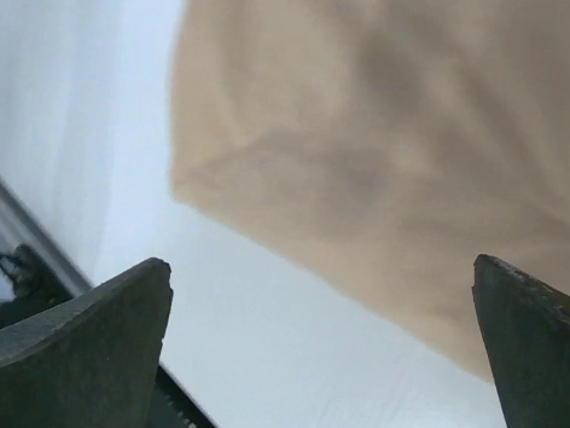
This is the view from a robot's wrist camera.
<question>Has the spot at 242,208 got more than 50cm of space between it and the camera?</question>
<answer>No.</answer>
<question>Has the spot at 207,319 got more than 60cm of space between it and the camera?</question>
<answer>No.</answer>
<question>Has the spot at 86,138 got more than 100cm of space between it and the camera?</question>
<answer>No.</answer>
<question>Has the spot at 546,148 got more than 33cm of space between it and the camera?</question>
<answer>No.</answer>
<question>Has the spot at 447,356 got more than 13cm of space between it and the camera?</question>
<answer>Yes.</answer>
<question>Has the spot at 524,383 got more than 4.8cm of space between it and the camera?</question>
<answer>Yes.</answer>
